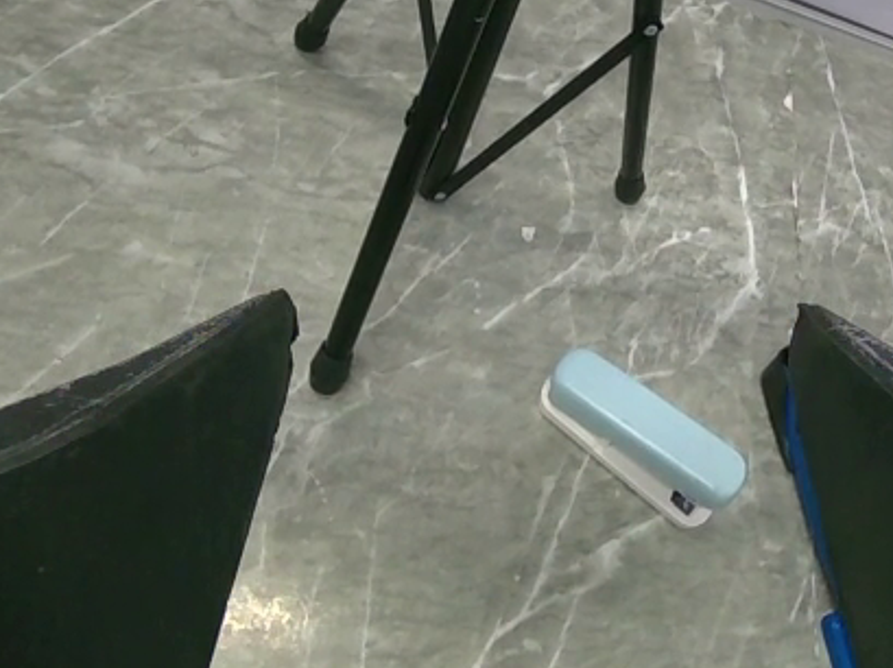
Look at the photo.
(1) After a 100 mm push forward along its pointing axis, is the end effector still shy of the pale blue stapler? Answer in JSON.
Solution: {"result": false}
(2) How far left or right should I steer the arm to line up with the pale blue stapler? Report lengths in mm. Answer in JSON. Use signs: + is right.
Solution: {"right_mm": 60}
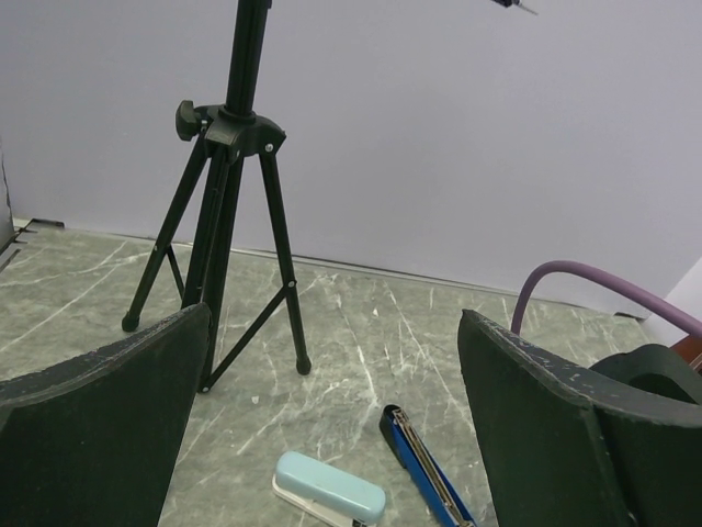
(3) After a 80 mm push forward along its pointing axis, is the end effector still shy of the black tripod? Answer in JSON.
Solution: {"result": true}
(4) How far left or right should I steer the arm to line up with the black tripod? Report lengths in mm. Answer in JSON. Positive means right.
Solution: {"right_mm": -77}
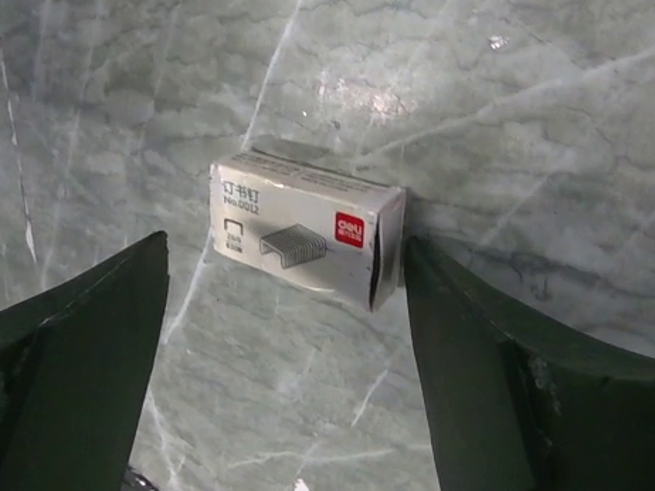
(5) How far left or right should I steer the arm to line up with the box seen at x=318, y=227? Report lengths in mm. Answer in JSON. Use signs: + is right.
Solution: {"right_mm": 9}
